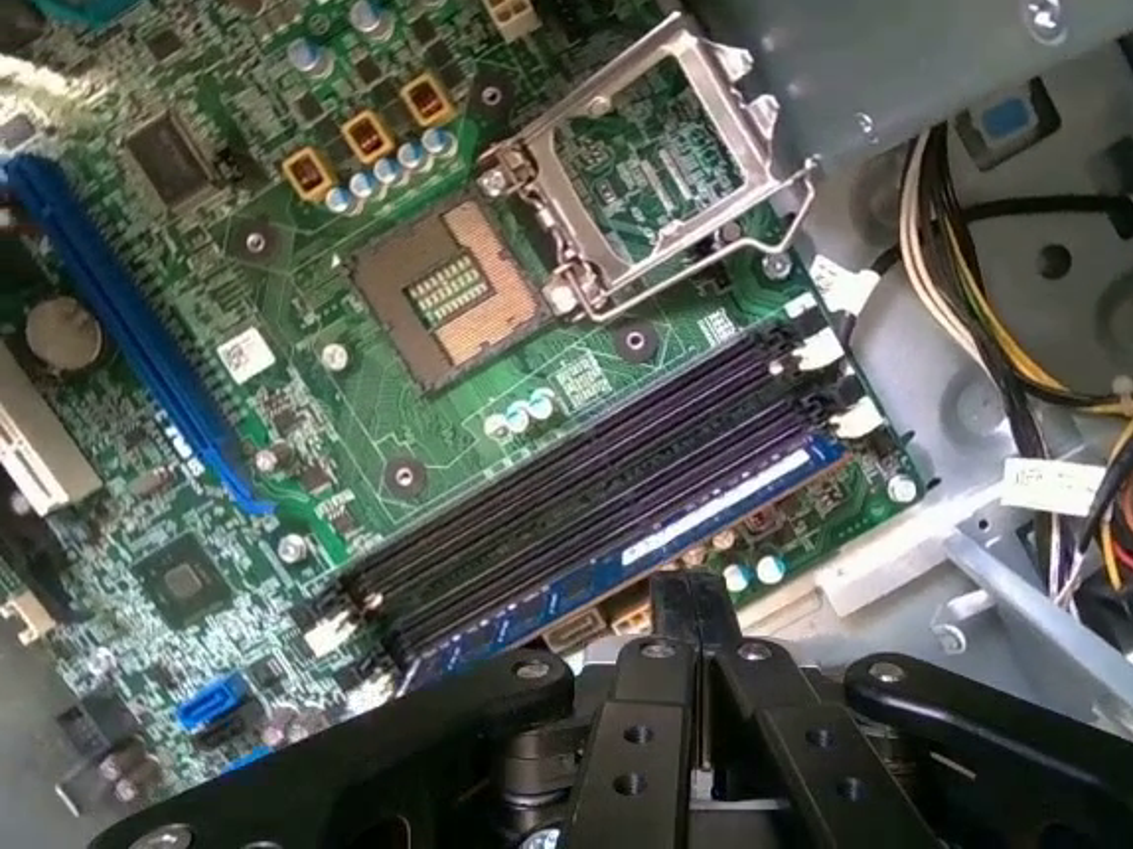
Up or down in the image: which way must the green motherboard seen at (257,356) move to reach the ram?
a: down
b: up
a: down

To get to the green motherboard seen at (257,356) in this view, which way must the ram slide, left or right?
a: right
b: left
b: left

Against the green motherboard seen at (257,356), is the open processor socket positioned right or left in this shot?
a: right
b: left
a: right

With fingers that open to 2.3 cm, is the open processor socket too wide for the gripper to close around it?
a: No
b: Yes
b: Yes

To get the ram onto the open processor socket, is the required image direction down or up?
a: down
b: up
b: up

